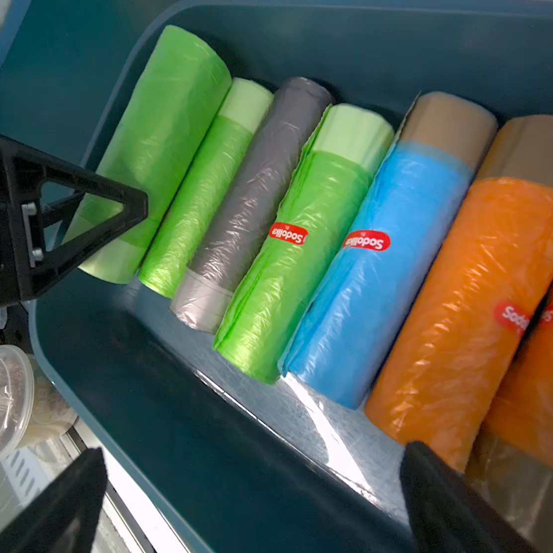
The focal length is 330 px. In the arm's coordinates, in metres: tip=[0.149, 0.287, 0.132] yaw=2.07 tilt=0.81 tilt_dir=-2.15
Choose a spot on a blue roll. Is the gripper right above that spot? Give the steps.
Blue roll: pixel (362, 302)
Where the gripper would land: (336, 420)
Error right in the picture ≈ 0.024 m
Error up in the picture ≈ 0.057 m
Picture right, in the arm's axes = (cos(yaw), sin(yaw)) = (cos(2.07), sin(2.07)) = (-0.479, 0.878)
Picture up, in the arm's axes = (-sin(yaw), cos(yaw)) = (-0.878, -0.479)
Move = error right × picture right + error up × picture up = 0.024 × (-0.479, 0.878) + 0.057 × (-0.878, -0.479) = (-0.062, -0.006) m
New position = tip + move = (0.149, 0.287) + (-0.062, -0.006) = (0.087, 0.281) m
Length of the move = √((-0.062)² + (-0.006)²) = 0.062 m
Lined up (within 0.02 m)? 0.062 ≥ 0.02, so no
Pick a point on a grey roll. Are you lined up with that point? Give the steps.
Grey roll: pixel (230, 246)
Where the gripper would land: (336, 420)
Error right in the picture ≈ -0.048 m
Error up in the picture ≈ 0.094 m
Picture right, in the arm's axes = (cos(yaw), sin(yaw)) = (cos(2.07), sin(2.07)) = (-0.479, 0.878)
Picture up, in the arm's axes = (-sin(yaw), cos(yaw)) = (-0.878, -0.479)
Move = error right × picture right + error up × picture up = -0.048 × (-0.479, 0.878) + 0.094 × (-0.878, -0.479) = (-0.060, -0.087) m
New position = tip + move = (0.149, 0.287) + (-0.060, -0.087) = (0.089, 0.200) m
Length of the move = √((-0.060)² + (-0.087)²) = 0.106 m
Lined up (within 0.02 m)? 0.106 ≥ 0.02, so no
